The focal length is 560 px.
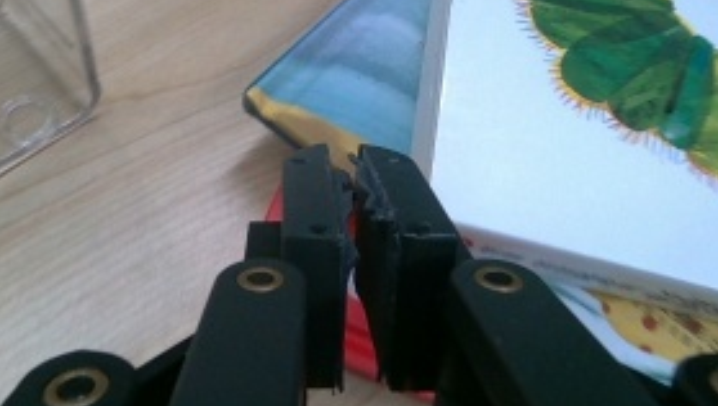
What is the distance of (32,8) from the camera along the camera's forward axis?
0.154 m

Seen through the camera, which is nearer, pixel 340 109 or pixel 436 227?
pixel 436 227

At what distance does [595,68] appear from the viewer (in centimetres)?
13.7

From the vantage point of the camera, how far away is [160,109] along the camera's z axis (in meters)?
0.153

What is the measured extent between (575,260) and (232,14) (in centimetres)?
12.2

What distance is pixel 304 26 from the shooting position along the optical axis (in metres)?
0.177

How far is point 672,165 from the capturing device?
132 millimetres

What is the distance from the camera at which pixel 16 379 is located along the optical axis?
119mm

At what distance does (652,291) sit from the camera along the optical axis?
0.129m

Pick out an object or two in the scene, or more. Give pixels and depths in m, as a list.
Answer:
- green caterpillar (631, 70): 0.140 m

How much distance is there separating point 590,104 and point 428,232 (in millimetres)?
74

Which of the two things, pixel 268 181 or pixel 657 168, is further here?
pixel 268 181

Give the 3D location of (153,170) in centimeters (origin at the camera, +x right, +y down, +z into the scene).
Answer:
(-5.6, -0.9, 14.6)

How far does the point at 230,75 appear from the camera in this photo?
0.163 metres

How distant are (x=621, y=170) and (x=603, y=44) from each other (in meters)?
0.033

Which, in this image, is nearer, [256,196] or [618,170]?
[618,170]

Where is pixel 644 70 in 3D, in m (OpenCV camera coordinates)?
(0.067, -0.032, 0.141)

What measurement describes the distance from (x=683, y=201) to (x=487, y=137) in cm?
4.4
